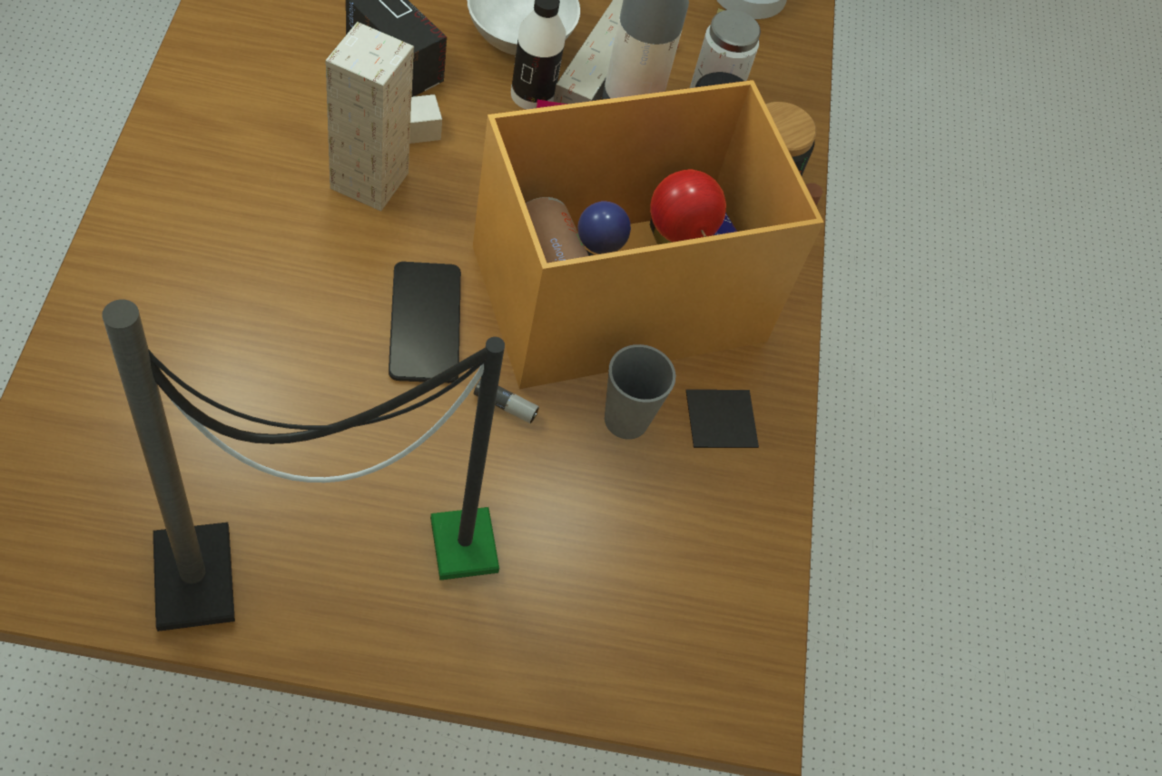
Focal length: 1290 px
Q: How far from the camera would you say the battery located at (513,404) is in feet? Number only.
A: 4.5
Q: Tell me the distance from the viewpoint to the jar located at (728,45). (Unit: feet) Number only.
A: 5.2
Q: What distance is the bottle located at (538,54) from the camera at in feet? Number only.
A: 5.1
Q: does the camera sit more than 9.4 ft from the tile located at (722,419)
Reply YES or NO.
A: NO
Q: Pick the nearer of the surface at (970,508) and the surface at (661,84).
A: surface at (661,84)
